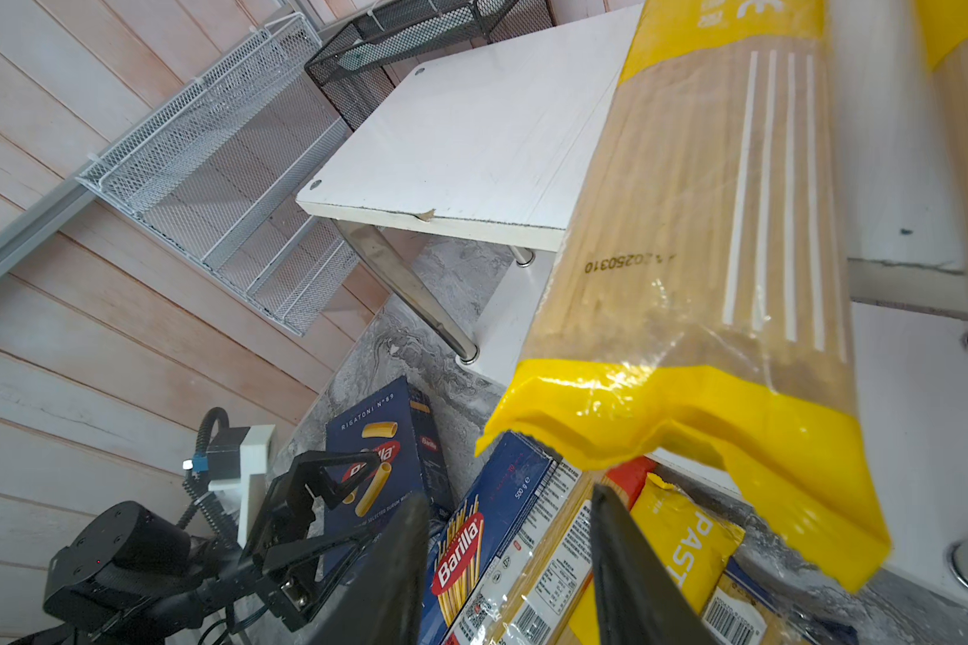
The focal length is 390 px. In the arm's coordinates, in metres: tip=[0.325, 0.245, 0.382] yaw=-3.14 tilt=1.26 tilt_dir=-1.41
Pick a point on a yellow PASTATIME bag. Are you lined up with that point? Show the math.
Yellow PASTATIME bag: at (689, 346)
Going straight down, the gripper lands at: (499, 511)
Error right in the picture: about 0.052 m
Error up in the picture: about 0.024 m
Picture right, in the arm's axes = (cos(yaw), sin(yaw)) = (cos(-3.14), sin(-3.14)) = (-1.000, -0.002)
Picture up, in the arm's axes = (-sin(yaw), cos(yaw)) = (0.002, -1.000)
Move = error right * picture right + error up * picture up = 0.052 * (-1.000, -0.002) + 0.024 * (0.002, -1.000) = (-0.052, -0.024) m
Target = tip + move = (0.325, 0.245) + (-0.052, -0.024) = (0.273, 0.221) m
Distance to move = sqrt((-0.052)^2 + (-0.024)^2) = 0.057 m
Lined up (within 0.02 m)? 0.057 >= 0.02, so no
